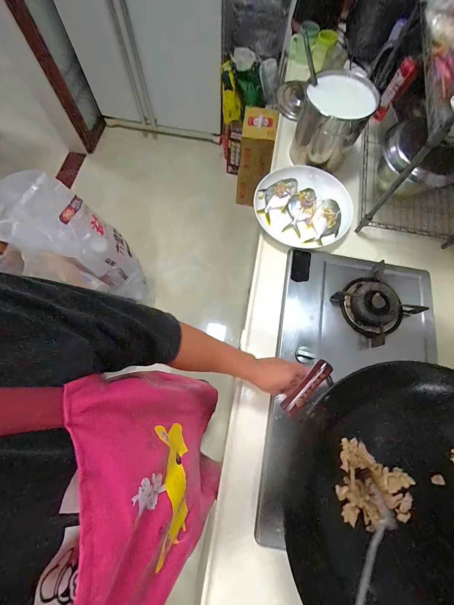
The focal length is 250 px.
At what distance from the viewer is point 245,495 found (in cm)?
54.8

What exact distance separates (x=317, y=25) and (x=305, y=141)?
22.10 inches

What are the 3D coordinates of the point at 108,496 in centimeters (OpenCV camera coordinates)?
(-9.6, 15.8, 20.4)

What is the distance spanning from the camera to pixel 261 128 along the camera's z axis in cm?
126.4

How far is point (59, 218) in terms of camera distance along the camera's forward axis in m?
0.97

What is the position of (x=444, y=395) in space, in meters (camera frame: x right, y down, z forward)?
(0.425, 0.182, 0.490)

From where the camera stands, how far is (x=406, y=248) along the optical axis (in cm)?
77.6

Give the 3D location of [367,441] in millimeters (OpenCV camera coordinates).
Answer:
(286, 283, 512)

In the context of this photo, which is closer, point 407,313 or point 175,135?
point 407,313

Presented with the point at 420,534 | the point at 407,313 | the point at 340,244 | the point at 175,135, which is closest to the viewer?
the point at 420,534

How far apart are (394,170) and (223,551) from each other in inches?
40.05

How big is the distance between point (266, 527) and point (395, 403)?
0.37 metres

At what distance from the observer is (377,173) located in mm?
749

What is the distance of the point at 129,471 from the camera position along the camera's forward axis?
0.24 metres

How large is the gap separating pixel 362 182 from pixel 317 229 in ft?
0.77

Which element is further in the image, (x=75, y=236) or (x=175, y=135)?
(x=175, y=135)

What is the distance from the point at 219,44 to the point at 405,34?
0.84m

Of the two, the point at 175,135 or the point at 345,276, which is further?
the point at 175,135

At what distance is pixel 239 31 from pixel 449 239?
1396 millimetres

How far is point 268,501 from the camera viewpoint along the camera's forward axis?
53.2cm

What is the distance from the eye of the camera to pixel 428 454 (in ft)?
1.65

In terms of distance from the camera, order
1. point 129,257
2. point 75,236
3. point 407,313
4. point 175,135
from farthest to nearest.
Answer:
point 175,135
point 129,257
point 75,236
point 407,313

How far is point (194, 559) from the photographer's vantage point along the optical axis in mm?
1297
